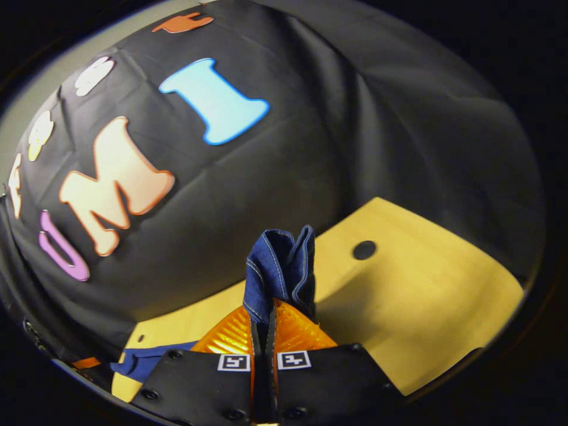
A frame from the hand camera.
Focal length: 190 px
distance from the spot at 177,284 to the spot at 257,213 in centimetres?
36.6 cm

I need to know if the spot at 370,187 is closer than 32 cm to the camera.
nope

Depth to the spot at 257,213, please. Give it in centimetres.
49.1 cm

